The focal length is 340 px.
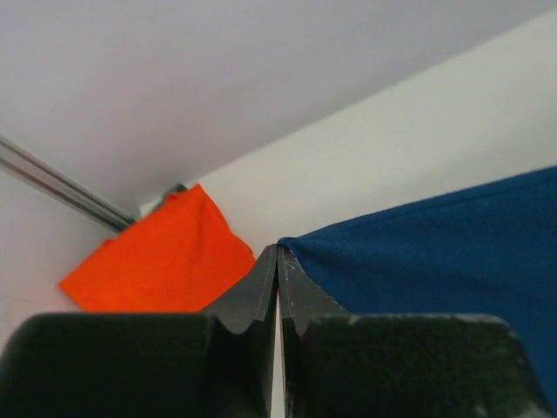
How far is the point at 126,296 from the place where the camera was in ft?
1.509

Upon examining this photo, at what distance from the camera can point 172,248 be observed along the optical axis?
0.485m

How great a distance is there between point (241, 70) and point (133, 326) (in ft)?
1.701

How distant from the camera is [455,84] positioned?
1.958ft

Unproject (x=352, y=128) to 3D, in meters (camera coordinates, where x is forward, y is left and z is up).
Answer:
(0.614, -0.129, 0.155)

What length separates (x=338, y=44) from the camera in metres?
0.518

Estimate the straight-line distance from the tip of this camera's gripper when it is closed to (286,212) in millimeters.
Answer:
426

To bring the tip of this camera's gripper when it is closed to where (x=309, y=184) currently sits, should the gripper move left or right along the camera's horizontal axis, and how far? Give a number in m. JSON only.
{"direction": "right", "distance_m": 0.050}

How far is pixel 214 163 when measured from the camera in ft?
2.125

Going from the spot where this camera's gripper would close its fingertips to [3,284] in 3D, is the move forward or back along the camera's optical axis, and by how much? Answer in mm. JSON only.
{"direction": "forward", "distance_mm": 225}

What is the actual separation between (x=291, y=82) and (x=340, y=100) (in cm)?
11.7

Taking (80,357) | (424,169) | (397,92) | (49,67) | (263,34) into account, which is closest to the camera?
(80,357)

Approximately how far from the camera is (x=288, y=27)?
1.532 ft

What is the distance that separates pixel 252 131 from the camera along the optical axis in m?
0.612

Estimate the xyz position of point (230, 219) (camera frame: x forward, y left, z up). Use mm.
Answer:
(598, 89, -9)

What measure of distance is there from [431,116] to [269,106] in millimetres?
278

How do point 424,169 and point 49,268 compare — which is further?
point 424,169

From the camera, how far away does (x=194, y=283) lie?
0.470 meters

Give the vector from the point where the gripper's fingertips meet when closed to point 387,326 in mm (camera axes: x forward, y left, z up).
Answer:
(-117, -12, 6)

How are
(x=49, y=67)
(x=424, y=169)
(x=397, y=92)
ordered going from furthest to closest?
(x=397, y=92), (x=424, y=169), (x=49, y=67)

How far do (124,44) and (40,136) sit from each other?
18.7 cm

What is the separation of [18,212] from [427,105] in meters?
0.645

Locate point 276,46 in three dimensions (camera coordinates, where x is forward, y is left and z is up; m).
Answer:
(0.485, 0.007, 0.240)

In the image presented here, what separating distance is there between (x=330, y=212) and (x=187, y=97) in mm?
281

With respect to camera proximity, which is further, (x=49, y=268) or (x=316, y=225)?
(x=316, y=225)

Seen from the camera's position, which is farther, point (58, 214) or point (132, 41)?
point (58, 214)

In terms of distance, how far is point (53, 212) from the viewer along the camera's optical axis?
504 millimetres
